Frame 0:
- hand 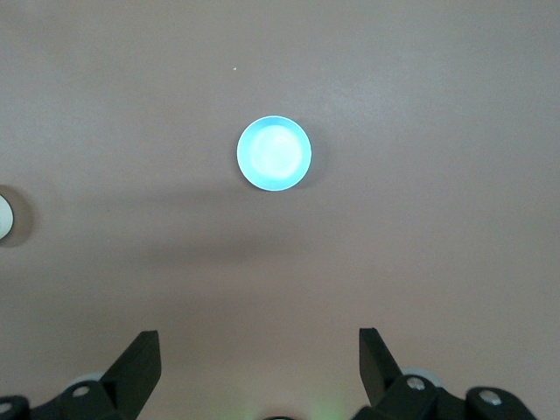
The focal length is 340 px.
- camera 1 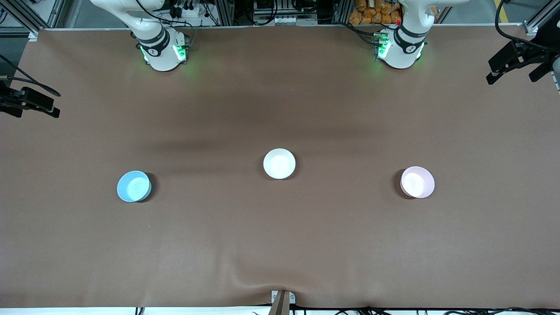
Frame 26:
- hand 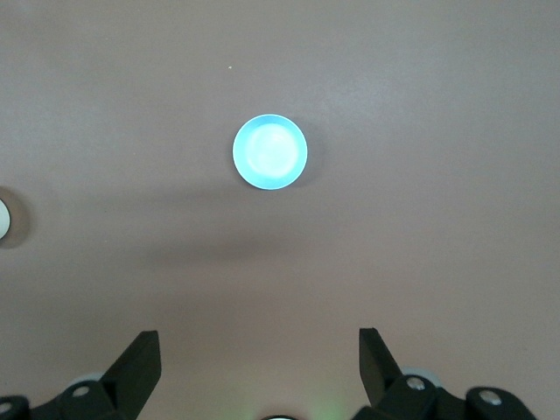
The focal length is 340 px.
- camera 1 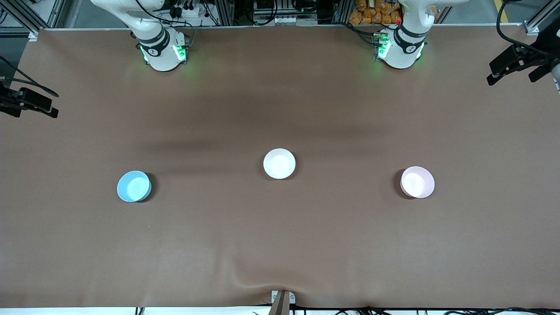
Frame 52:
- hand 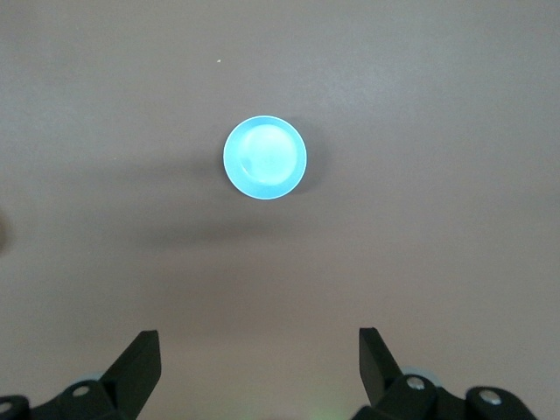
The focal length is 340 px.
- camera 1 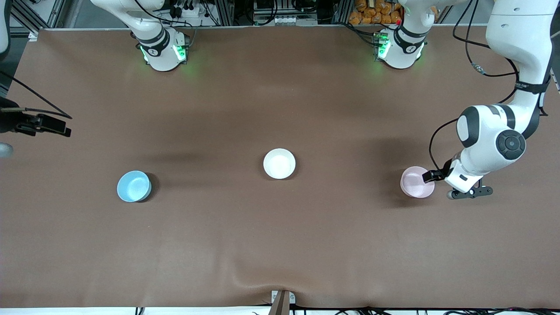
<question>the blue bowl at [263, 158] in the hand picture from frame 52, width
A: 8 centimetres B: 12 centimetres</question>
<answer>B</answer>
